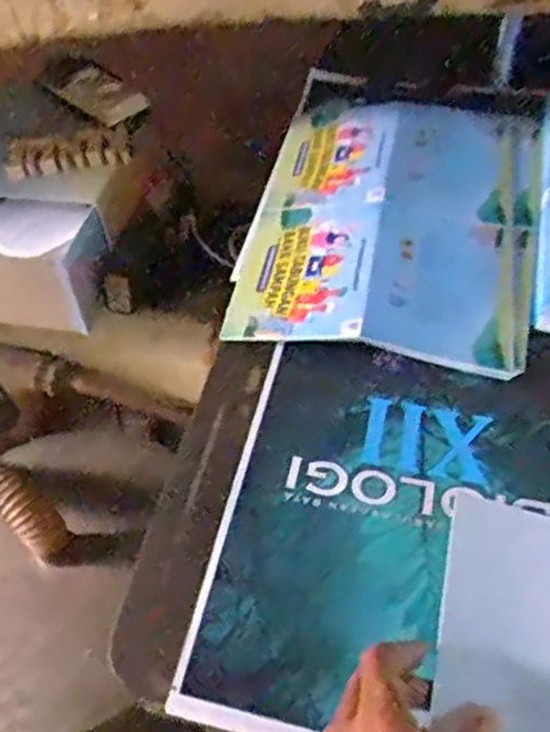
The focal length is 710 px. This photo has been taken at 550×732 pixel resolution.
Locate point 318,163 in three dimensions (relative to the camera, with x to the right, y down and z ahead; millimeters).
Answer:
(41, -193, 675)

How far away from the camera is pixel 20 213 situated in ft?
2.746

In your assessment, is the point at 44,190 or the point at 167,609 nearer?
the point at 167,609

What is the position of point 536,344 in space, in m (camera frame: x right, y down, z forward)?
(0.192, -0.016, 0.533)

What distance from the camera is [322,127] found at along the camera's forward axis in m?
0.701

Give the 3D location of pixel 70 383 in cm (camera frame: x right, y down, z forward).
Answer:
(-27.7, 2.3, 95.8)

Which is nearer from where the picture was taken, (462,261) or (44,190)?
(462,261)

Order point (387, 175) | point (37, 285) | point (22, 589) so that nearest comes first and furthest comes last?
point (387, 175) → point (37, 285) → point (22, 589)

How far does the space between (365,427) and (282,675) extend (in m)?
0.168

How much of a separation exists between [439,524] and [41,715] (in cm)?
57.5

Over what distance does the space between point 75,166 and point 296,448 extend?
1.676ft

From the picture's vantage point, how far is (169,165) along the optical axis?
2.694ft

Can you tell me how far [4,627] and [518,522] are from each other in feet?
2.063

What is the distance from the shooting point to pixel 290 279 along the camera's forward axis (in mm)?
572

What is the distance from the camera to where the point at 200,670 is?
0.404 meters

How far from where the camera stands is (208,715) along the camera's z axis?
15.39 inches

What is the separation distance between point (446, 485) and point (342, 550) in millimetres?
81

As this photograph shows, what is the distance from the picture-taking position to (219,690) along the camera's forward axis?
0.397 m

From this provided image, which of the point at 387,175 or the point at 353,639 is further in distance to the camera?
the point at 387,175

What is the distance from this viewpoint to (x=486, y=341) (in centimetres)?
52.5

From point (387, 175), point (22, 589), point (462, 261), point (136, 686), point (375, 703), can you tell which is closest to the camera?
point (375, 703)

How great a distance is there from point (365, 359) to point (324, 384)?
0.115 feet

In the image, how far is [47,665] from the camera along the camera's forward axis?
0.822 meters
